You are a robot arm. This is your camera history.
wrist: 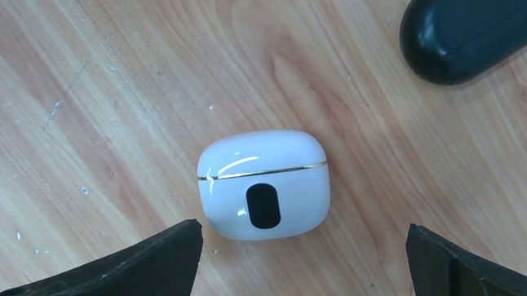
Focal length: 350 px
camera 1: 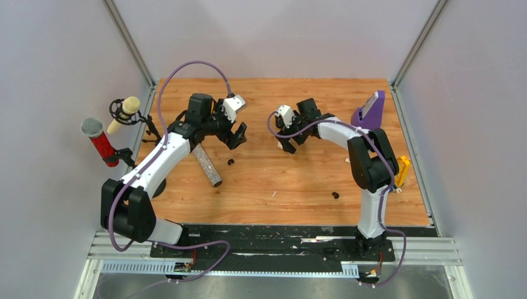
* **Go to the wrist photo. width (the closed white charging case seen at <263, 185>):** 0.051 m.
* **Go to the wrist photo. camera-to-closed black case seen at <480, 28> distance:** 0.126 m.
